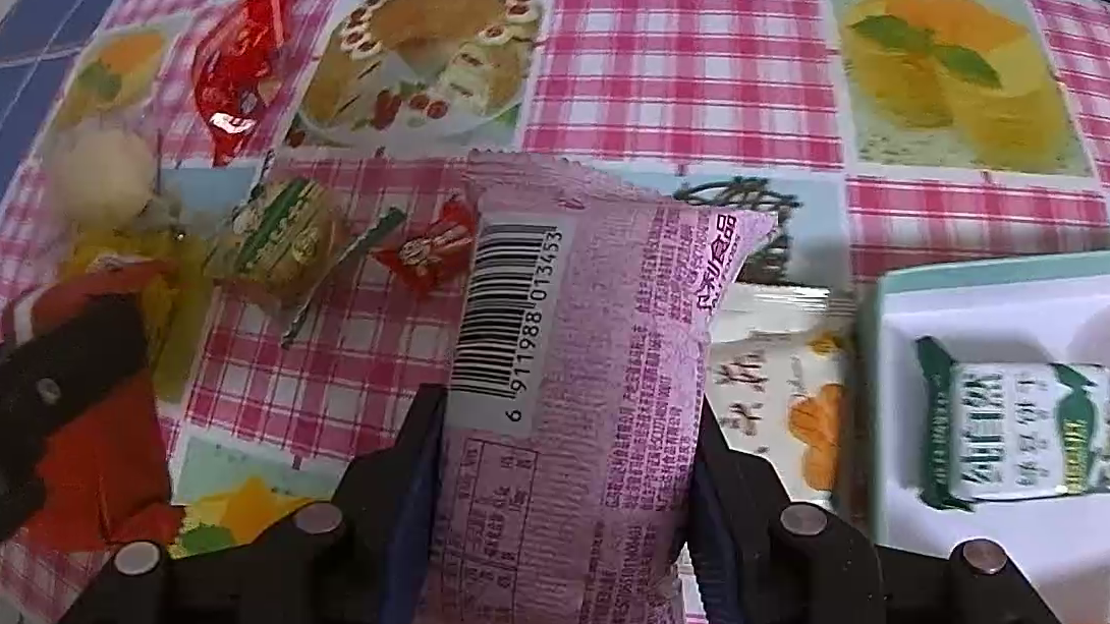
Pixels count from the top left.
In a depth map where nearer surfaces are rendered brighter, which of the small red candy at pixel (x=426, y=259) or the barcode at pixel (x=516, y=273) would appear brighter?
the barcode
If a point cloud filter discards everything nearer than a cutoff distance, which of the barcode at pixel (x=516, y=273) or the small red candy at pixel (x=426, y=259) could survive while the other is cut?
the small red candy
